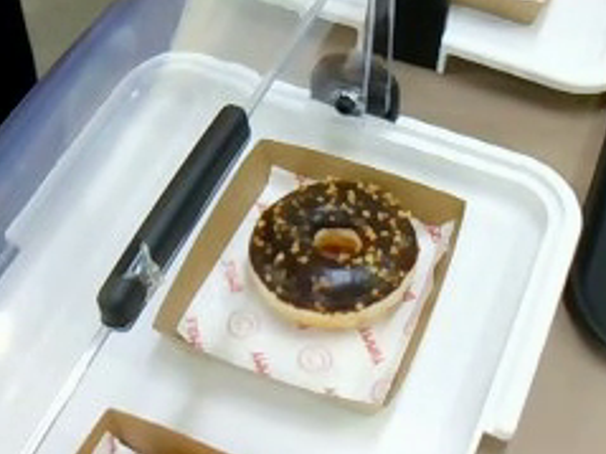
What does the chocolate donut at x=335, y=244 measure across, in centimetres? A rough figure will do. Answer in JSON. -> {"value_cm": 9}
